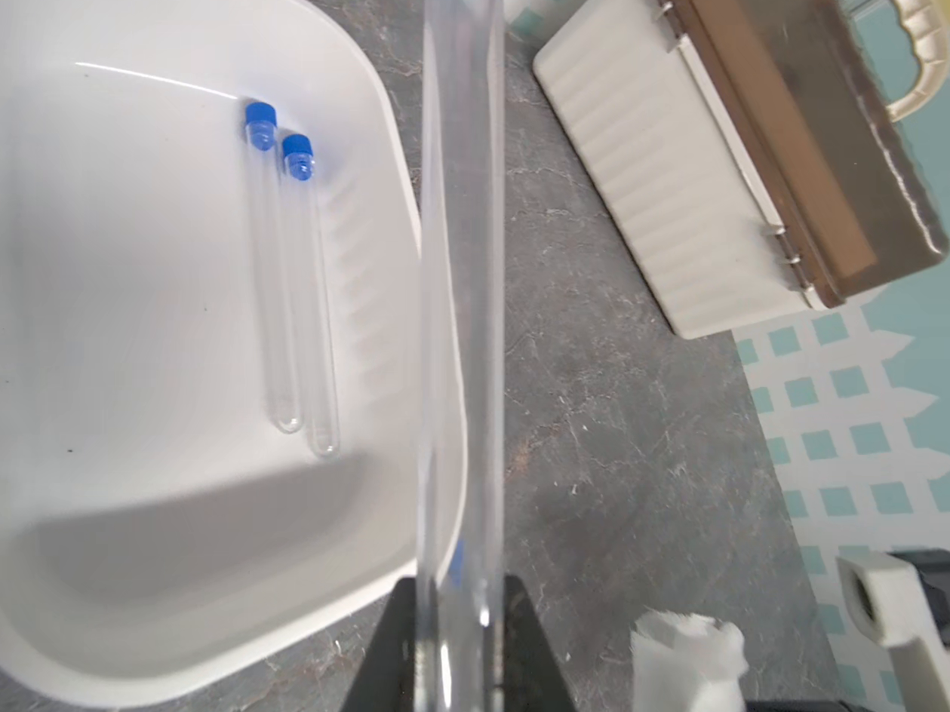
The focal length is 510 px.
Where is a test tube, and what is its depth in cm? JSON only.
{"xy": [297, 158], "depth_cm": 27.2}
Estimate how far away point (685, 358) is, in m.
0.529
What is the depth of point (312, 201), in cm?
27.9
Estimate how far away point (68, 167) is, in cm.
20.7
